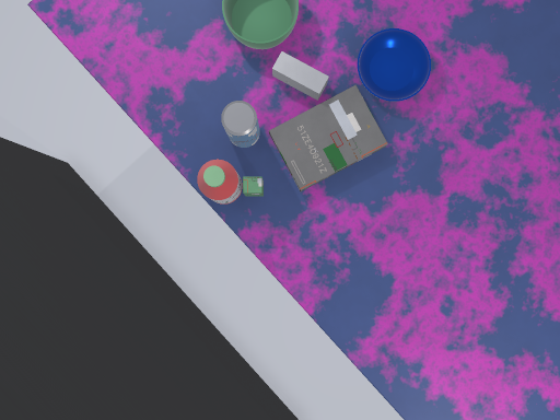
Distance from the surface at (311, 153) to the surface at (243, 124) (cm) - 15.1 centimetres
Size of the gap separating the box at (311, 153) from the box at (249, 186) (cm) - 4.5 centimetres
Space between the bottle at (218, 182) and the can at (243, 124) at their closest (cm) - 3.9 centimetres
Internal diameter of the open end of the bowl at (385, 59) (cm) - 11.5 centimetres
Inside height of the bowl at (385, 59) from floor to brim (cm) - 2.8 centimetres
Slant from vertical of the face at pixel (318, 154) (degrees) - 90°
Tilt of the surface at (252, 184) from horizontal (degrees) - 0°
